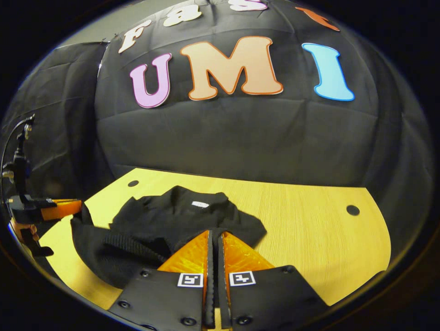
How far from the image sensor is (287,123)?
466 mm

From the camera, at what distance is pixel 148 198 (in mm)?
417

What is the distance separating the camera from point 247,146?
54.8 centimetres

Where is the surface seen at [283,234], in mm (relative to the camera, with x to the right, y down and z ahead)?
(144, 167, 281)

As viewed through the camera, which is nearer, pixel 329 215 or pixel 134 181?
pixel 329 215

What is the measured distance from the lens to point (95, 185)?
850 mm

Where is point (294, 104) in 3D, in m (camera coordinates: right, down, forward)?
(0.251, -0.235, 0.430)

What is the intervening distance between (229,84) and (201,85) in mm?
105

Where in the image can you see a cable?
(21, 122)

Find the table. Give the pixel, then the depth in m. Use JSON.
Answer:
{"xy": [311, 230], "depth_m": 0.276}

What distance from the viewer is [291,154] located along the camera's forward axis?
50.4 centimetres

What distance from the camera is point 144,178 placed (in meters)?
0.587

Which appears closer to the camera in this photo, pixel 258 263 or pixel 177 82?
pixel 258 263

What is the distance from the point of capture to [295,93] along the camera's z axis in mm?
412

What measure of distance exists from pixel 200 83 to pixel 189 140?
10.51 inches

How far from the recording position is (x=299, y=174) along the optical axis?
521 mm

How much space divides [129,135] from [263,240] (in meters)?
0.815

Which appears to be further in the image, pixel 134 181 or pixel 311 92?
pixel 134 181

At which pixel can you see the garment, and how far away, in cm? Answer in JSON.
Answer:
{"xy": [178, 218], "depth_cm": 33.6}

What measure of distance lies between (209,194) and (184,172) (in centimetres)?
29.9
